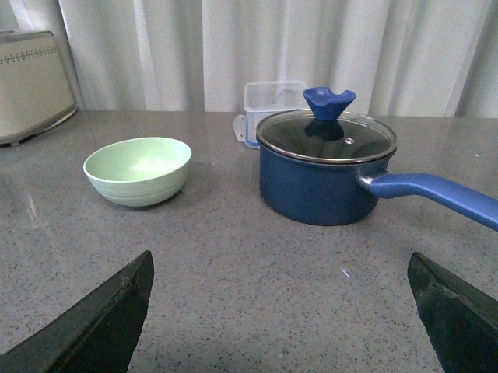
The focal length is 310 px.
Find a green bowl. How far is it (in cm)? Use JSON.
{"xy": [135, 172], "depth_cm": 44.7}
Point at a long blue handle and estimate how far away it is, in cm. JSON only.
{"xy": [475, 205], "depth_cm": 23.6}
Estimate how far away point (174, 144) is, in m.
0.443
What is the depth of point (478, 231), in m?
0.356
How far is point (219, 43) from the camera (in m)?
0.674
